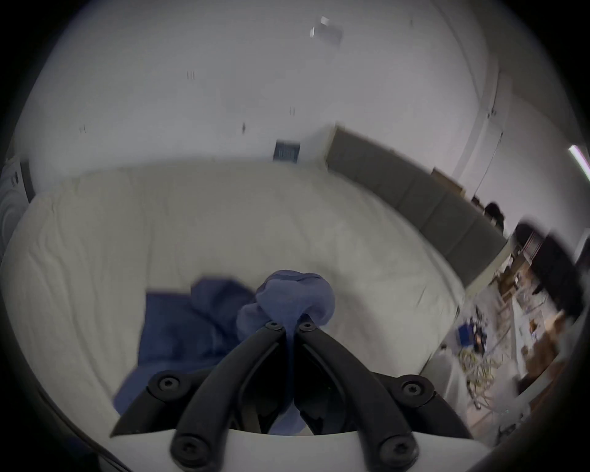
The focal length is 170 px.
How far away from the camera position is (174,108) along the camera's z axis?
1.862 ft

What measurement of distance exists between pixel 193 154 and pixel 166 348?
0.942 meters

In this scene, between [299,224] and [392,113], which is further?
[392,113]

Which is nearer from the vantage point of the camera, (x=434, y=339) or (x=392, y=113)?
(x=434, y=339)

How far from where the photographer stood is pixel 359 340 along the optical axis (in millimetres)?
300

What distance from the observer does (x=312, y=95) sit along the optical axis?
0.853 metres

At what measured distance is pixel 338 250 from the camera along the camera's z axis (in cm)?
48.2

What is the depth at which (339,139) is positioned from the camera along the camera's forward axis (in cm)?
97.9

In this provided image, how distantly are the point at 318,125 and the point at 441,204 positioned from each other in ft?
2.950

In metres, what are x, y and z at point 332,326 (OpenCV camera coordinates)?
(0.074, 0.178, 0.312)

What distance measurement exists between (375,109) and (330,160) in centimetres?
68.5

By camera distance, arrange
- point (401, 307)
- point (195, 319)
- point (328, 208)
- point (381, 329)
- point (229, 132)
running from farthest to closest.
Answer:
point (229, 132) → point (328, 208) → point (401, 307) → point (381, 329) → point (195, 319)

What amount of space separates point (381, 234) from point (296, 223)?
1.081 feet

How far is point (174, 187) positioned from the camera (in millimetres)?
514

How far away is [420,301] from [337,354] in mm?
526

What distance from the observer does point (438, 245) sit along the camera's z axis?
562 millimetres

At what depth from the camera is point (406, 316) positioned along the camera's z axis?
0.370 metres

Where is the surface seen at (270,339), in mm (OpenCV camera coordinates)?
(-12, 50, 76)

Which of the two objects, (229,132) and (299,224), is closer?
(299,224)

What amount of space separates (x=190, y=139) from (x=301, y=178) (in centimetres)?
63.7

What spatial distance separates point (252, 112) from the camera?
0.788 metres

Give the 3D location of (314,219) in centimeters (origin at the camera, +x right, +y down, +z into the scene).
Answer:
(6.2, -5.8, 56.8)

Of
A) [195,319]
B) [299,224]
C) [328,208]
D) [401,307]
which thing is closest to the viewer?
[195,319]
